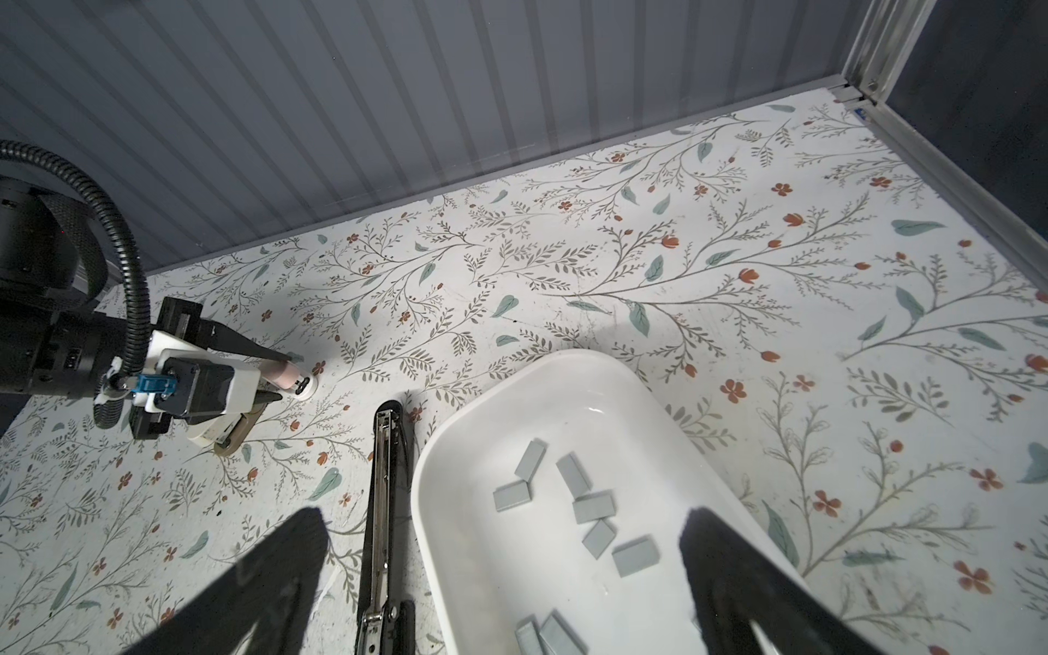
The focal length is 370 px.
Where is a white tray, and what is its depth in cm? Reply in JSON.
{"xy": [453, 511], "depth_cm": 25.5}
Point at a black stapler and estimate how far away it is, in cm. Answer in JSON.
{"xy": [381, 482], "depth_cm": 28.6}
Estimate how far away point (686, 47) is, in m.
0.42
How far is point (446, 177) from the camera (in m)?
0.55
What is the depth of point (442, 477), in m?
0.25
